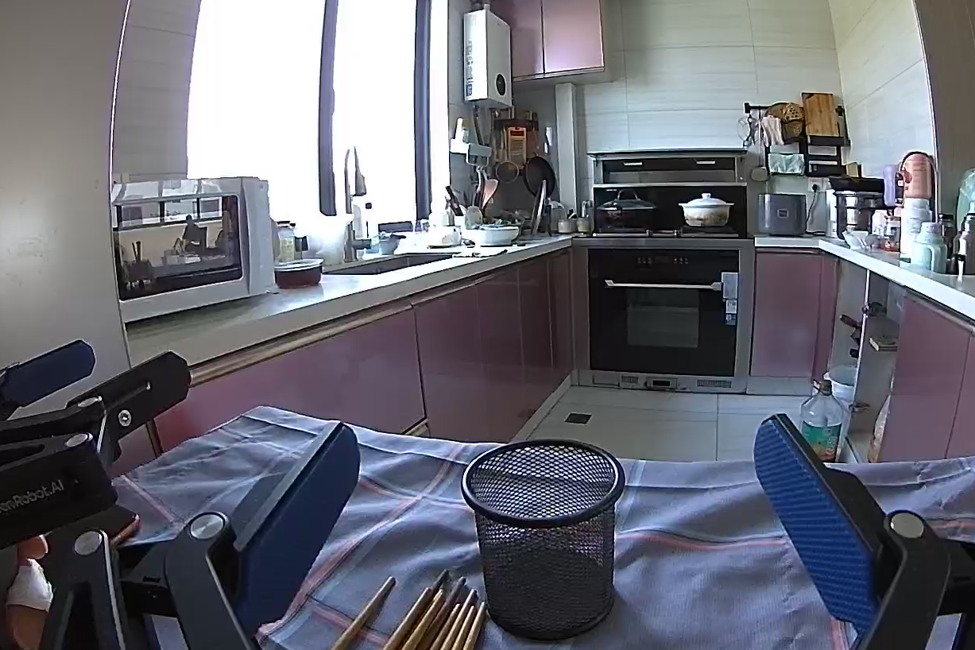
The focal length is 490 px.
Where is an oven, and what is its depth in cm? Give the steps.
Pixel: (668, 307)
Edge pixels: (586, 312), (749, 316)
Span in pixels = √((749 − 586)² + (316 − 312)²) = 163 px
True span ≈ 83.4 cm
Distance = focal length × true span / span in pixels = 490 × 83.4 / 163 = 250.7 cm
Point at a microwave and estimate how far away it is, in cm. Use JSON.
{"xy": [191, 243], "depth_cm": 73.7}
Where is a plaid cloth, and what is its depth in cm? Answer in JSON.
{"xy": [717, 648], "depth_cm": 21.2}
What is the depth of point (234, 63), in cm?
123.7
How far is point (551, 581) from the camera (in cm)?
23.0
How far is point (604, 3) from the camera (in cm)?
253.7
